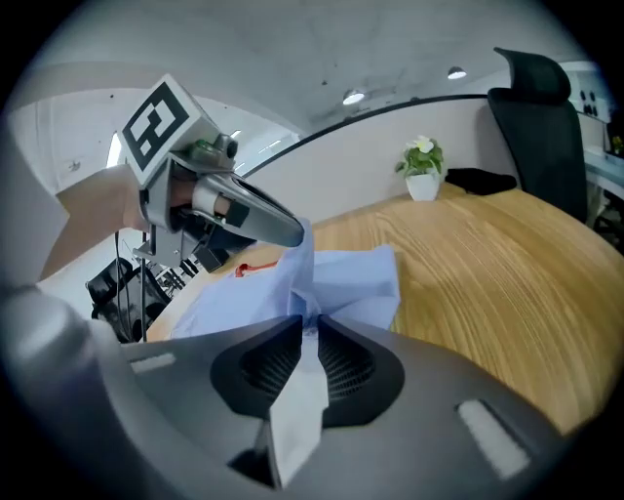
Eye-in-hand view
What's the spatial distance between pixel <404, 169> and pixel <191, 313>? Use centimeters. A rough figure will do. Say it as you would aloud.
Sixty-three centimetres
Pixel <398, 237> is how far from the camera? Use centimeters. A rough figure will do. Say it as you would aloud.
Twenty-four centimetres
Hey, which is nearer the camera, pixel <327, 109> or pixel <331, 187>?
Pixel <331, 187>
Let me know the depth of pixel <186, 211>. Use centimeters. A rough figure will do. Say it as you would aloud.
Ten centimetres
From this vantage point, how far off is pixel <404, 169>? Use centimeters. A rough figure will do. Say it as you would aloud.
Twenty-nine centimetres
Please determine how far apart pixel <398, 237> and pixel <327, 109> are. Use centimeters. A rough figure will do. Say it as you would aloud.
Five hundred eighty-two centimetres
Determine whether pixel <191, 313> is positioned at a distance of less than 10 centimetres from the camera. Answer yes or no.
No
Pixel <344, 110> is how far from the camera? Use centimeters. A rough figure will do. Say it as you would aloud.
Four hundred fourteen centimetres
